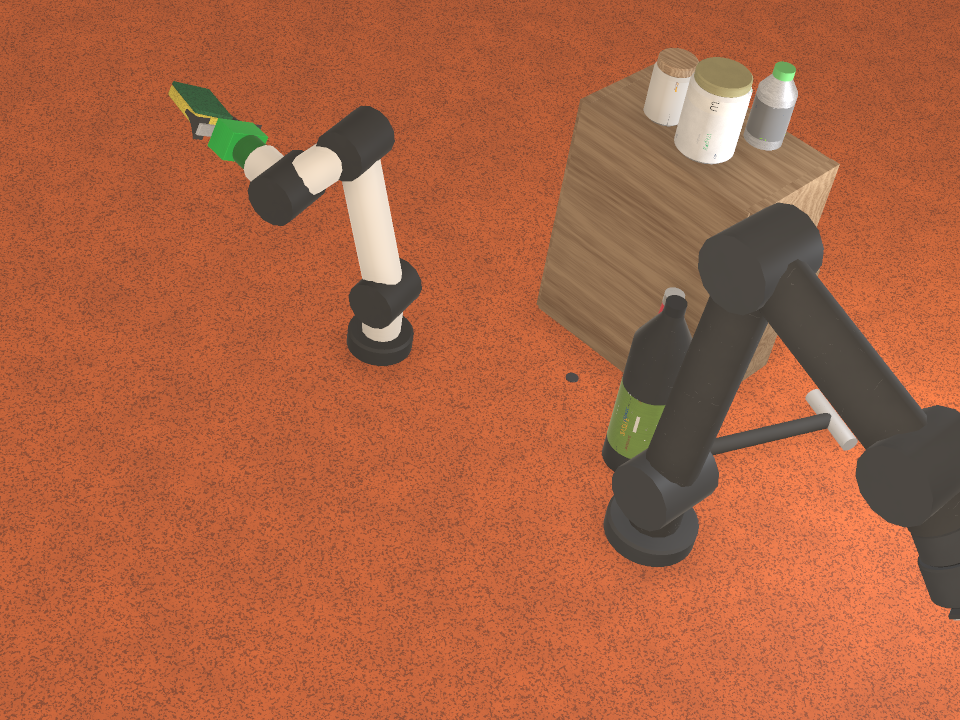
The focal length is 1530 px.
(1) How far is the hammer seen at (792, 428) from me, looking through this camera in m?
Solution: Close to 2.34 metres.
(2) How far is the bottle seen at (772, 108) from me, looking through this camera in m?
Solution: Close to 2.15 metres.
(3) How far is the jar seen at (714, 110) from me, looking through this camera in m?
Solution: Close to 2.08 metres.
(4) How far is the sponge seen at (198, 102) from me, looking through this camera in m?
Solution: Close to 2.28 metres.
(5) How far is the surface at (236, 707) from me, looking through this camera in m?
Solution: Close to 1.88 metres.
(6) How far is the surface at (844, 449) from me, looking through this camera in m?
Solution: Close to 2.35 metres.
